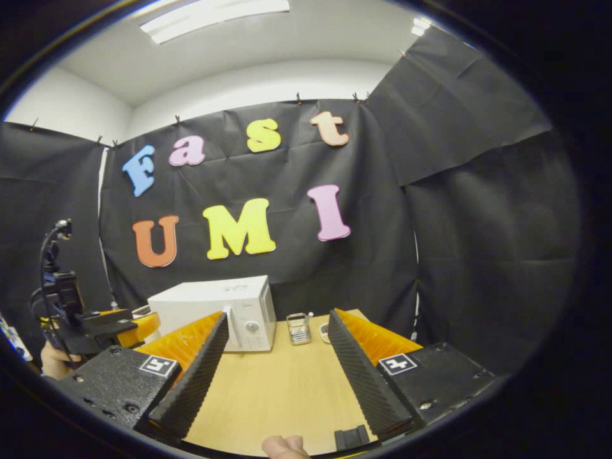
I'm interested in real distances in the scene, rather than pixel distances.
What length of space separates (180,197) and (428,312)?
4.652ft

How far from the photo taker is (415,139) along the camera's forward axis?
2.354 feet

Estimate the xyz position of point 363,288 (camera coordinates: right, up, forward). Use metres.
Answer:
(0.277, -0.308, 0.888)

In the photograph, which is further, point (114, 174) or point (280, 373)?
point (114, 174)

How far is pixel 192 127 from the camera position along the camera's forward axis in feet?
2.874

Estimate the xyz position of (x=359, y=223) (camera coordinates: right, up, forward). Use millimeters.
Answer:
(251, 32, 913)

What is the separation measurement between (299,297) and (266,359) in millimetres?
404

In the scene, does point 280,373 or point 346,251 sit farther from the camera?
point 346,251

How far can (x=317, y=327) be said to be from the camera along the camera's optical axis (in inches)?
27.05

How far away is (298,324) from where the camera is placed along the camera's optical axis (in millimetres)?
615

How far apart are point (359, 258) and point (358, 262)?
23 mm

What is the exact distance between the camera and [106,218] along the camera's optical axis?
0.778m

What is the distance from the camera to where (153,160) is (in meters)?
0.850

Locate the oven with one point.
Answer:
(214,308)

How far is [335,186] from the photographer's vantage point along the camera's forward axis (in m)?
0.880

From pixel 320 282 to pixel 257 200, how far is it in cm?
50.5

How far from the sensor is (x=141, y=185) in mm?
837
